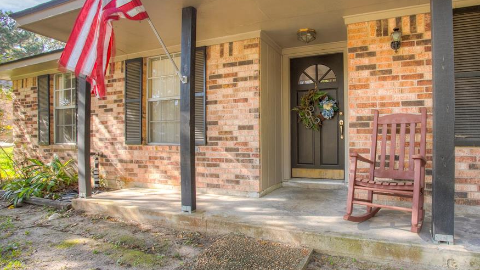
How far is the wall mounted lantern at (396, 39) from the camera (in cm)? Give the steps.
Endpoints: (396, 27), (395, 51)
Real size: about 28.8 cm
Size in pixels = sqrt((396 - 395)^2 + (51 - 27)^2) = 24 px
Focal length: about 270 px
Depth = focal length * real size / size in pixels = 270 * 28.8 / 24 = 324.0 cm
